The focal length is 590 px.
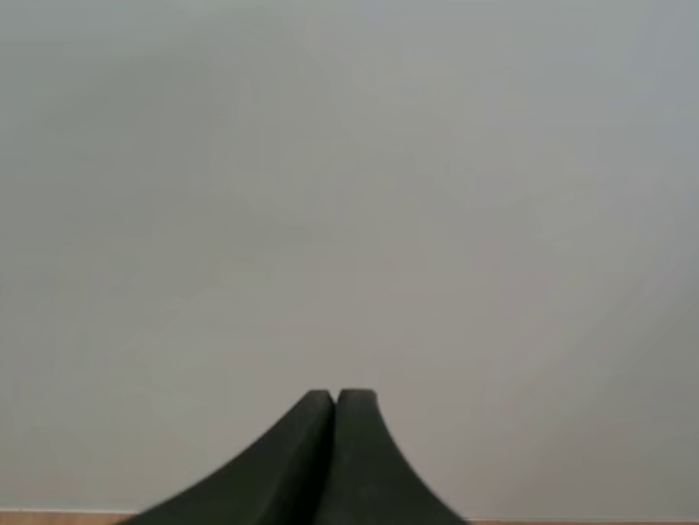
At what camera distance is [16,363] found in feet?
1.11

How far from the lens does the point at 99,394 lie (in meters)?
0.35

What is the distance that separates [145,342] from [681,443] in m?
0.38

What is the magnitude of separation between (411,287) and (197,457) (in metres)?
0.18

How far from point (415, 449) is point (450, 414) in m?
0.04

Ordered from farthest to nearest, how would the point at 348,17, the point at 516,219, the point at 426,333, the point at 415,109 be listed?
1. the point at 426,333
2. the point at 516,219
3. the point at 415,109
4. the point at 348,17

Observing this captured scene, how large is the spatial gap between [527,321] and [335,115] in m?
0.17

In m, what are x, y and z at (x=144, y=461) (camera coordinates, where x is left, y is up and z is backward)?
(0.128, -0.125, -0.384)

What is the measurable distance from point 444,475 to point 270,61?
0.981ft

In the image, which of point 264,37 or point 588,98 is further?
point 588,98

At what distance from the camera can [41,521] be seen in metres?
0.39

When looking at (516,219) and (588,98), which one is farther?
(516,219)

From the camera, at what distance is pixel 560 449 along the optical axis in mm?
412

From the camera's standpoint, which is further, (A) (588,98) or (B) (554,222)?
(B) (554,222)

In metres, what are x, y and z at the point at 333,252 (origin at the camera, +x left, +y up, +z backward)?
(0.008, 0.005, -0.318)

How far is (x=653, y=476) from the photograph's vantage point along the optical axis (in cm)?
43.7

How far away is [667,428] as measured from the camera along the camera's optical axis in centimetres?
41.2

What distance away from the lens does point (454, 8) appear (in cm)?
26.2

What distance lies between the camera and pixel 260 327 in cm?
33.9

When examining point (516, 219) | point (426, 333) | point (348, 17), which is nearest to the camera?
point (348, 17)

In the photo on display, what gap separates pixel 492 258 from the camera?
1.076 ft

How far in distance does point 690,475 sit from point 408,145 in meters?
0.36

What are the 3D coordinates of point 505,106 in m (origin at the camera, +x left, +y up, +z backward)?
(-0.077, 0.077, -0.285)
